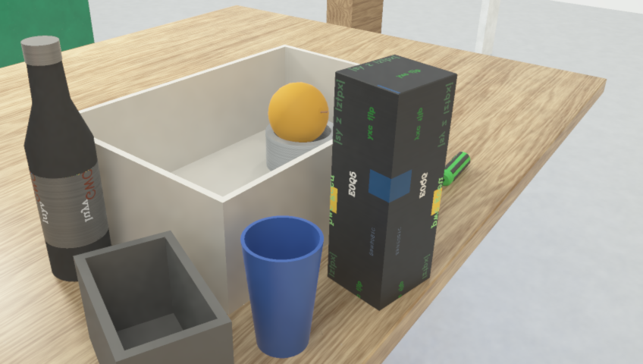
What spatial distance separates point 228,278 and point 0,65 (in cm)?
245.5

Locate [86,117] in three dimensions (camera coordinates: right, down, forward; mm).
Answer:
(-257, -71, 683)

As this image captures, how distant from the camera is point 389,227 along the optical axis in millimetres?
542

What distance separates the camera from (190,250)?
0.575 meters

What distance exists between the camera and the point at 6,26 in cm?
256.6

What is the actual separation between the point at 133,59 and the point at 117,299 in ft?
2.597

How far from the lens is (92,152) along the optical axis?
0.573m

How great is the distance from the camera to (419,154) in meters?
0.533

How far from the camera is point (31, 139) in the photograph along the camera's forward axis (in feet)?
1.796

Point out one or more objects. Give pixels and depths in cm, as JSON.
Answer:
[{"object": "box", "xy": [387, 175], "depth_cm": 51.8}, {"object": "screwdriver", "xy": [455, 167], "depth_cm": 80.4}, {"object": "bottle", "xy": [61, 162], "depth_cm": 55.1}, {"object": "bin", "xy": [151, 305], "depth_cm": 55.5}]

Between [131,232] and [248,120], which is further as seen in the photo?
[248,120]

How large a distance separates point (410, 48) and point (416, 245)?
83.4 cm

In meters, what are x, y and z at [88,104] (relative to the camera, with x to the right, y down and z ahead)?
(-0.378, -0.126, 1.014)

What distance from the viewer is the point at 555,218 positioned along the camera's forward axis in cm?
194.7

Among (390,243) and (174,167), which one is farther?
(174,167)

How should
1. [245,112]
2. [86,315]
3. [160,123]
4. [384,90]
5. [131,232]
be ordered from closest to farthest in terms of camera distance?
[384,90]
[86,315]
[131,232]
[160,123]
[245,112]

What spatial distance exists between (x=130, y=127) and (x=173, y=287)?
0.263 m

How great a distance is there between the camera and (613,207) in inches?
79.31
